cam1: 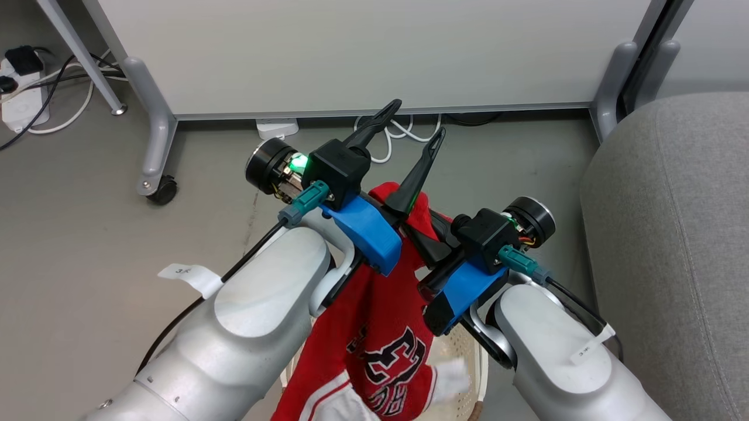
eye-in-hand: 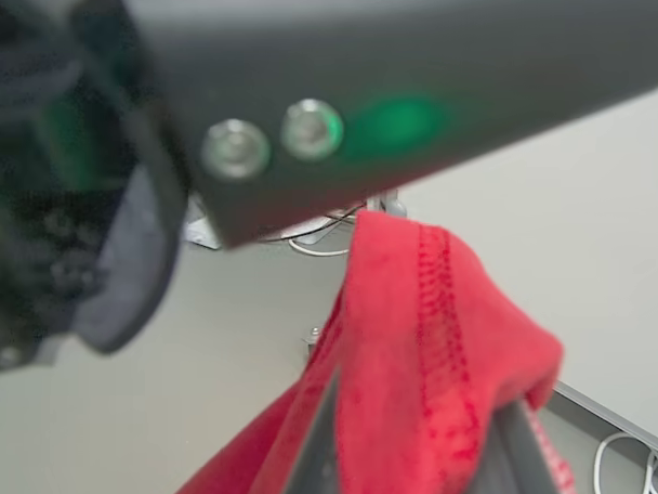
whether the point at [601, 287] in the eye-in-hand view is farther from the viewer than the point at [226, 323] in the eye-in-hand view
No

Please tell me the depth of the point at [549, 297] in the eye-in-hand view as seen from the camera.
That's 28.0 inches.

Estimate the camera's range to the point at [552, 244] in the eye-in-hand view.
Somewhere near 26.9 inches.

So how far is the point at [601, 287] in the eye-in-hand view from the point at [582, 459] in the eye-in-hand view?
I get 10.3 inches.

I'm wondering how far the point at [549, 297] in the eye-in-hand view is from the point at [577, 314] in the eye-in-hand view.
Around 1.8 inches, point to point.

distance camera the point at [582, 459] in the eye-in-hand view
The point at [582, 459] in the eye-in-hand view sits about 28.0 inches away.

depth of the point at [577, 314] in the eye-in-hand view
Maybe 26.9 inches.

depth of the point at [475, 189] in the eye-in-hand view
29.8 inches from the camera.

